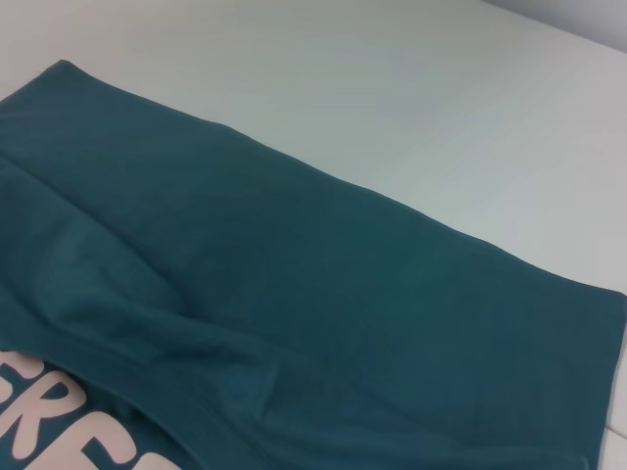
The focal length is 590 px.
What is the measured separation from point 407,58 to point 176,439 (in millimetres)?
515

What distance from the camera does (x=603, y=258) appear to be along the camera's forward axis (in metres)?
0.47

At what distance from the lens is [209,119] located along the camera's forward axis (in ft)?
1.78

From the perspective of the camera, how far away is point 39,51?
59.1 cm

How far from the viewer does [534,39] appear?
2.503ft

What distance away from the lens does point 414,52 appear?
27.47 inches

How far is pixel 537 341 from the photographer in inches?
15.67

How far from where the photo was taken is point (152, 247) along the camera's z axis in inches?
16.42

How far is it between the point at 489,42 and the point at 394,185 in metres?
0.34

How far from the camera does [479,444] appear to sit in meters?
0.34

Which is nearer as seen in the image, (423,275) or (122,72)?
(423,275)

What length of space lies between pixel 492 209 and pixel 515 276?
0.257 ft

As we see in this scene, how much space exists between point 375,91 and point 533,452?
1.307ft

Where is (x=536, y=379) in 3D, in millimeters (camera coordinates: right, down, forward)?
(136, 89, 375)

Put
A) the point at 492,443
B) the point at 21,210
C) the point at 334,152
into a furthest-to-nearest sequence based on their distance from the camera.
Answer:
the point at 334,152 > the point at 21,210 > the point at 492,443

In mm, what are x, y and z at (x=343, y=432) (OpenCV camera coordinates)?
(13, 108, 332)

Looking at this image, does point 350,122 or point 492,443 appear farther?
point 350,122

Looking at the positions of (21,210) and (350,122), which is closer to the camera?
(21,210)

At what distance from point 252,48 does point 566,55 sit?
0.39 metres

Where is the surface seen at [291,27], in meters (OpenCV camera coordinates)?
(-0.033, -0.247, 0.703)

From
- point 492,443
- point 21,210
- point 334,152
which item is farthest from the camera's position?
point 334,152

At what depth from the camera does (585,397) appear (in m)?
0.37

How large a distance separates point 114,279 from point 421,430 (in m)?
0.21
